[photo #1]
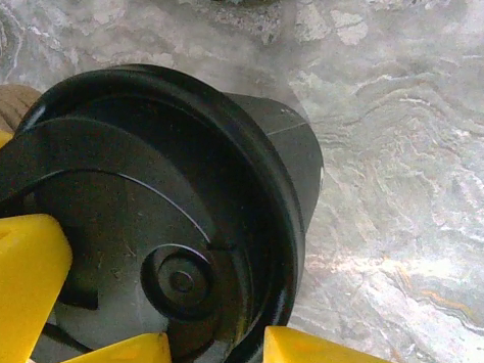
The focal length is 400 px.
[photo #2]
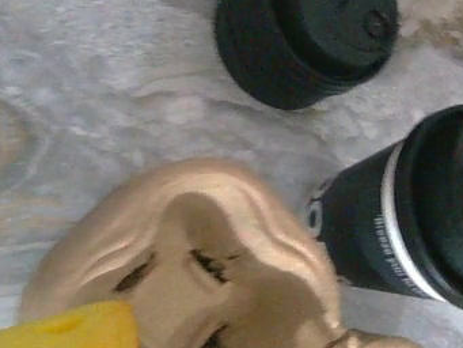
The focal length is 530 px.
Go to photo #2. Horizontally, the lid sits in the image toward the right.
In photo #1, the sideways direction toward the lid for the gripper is left.
